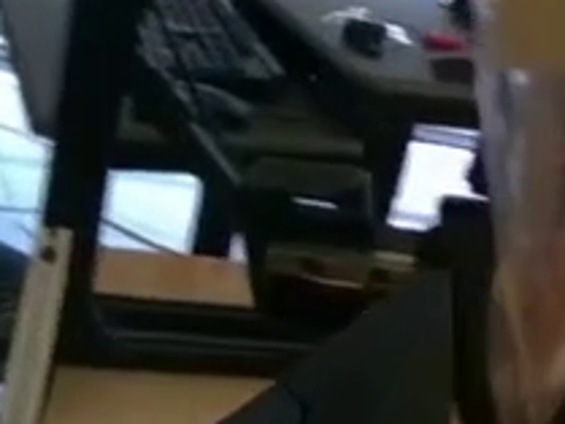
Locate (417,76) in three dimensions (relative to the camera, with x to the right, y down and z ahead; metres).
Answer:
(0.166, -0.166, 1.065)

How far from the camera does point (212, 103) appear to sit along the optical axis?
3.301 feet

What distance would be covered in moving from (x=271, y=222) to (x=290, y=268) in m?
0.014

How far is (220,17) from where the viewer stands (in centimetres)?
129.1

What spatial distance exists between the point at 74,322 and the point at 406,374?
615 mm

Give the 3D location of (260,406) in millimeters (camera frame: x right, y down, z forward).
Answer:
(-1, 15, 74)

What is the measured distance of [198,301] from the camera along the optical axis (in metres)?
0.774

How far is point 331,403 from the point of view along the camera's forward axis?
0.072m

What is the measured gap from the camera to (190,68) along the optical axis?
3.477 feet

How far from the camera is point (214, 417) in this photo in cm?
65.5

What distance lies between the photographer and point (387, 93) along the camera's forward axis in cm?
102.2

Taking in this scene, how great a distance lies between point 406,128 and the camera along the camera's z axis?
104.7 cm

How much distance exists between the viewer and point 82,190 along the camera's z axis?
2.059 feet

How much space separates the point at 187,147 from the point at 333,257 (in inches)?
15.36

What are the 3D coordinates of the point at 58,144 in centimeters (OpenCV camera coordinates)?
(-13.8, -4.5, 61.3)

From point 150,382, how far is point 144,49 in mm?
240

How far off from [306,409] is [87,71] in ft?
1.791
